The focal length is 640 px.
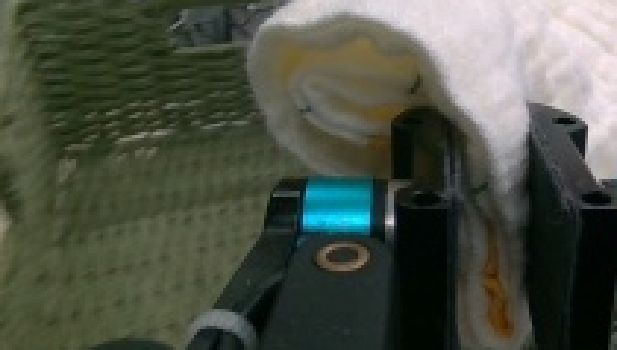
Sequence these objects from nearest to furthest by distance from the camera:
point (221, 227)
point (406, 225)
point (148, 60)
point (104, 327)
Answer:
point (406, 225), point (104, 327), point (221, 227), point (148, 60)

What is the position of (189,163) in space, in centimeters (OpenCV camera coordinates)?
(-7.9, -0.9, 45.8)

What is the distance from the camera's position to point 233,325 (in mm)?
69

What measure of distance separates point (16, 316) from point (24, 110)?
0.376ft

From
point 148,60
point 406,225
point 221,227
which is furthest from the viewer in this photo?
point 148,60

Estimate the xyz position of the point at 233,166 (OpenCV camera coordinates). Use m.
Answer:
(-0.049, -0.007, 0.454)

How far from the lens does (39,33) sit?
41.4cm

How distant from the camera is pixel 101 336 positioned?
13.85 inches

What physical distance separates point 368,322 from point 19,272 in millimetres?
299

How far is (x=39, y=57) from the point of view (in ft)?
1.39

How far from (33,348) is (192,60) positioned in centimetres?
20.1

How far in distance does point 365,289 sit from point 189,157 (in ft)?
1.34

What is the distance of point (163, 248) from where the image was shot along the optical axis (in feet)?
1.31

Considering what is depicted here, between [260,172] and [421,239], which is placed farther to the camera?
[260,172]

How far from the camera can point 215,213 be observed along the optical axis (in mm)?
419

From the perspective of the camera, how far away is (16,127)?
338 mm

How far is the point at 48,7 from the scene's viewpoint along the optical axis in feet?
1.33

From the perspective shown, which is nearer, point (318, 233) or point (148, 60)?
point (318, 233)

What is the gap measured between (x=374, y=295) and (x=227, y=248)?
0.34 metres

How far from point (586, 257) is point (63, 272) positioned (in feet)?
1.18

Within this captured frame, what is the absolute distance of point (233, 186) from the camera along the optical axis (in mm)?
438

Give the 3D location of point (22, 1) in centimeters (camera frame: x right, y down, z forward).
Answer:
(-16.5, -10.2, 39.9)

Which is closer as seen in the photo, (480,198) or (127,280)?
(480,198)
